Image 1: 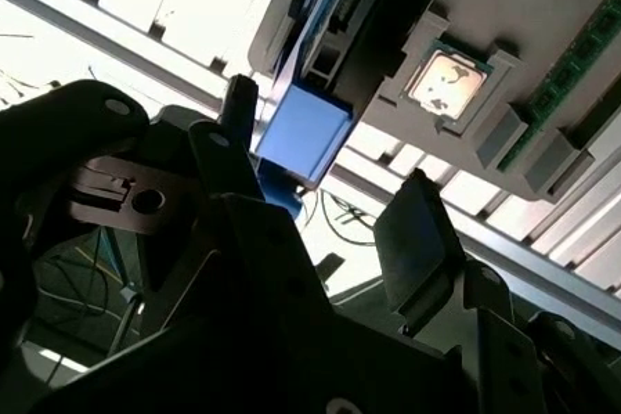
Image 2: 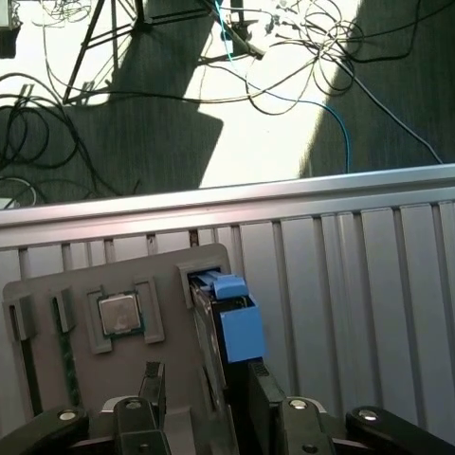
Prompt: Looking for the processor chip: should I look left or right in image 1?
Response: Right

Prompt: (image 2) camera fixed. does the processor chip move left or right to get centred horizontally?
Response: Right

